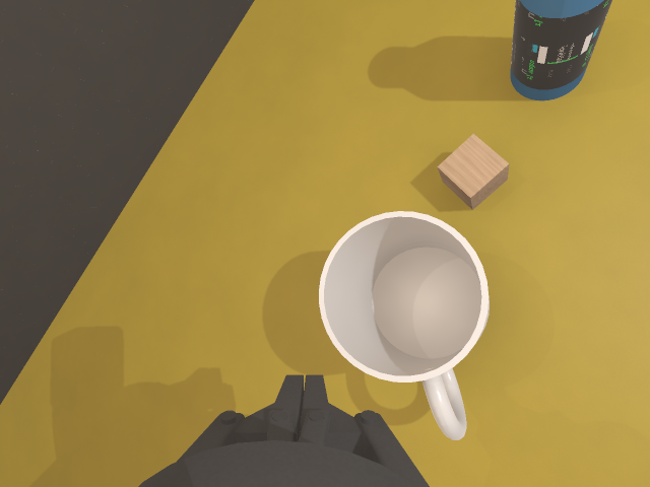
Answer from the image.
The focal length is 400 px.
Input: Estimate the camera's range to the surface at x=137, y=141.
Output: 0.599 m
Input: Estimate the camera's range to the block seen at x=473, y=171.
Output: 0.261 m
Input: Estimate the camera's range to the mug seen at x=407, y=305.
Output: 0.289 m
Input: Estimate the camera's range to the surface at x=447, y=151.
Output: 0.302 m
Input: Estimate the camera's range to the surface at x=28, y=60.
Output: 0.445 m
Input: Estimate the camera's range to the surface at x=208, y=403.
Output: 0.343 m
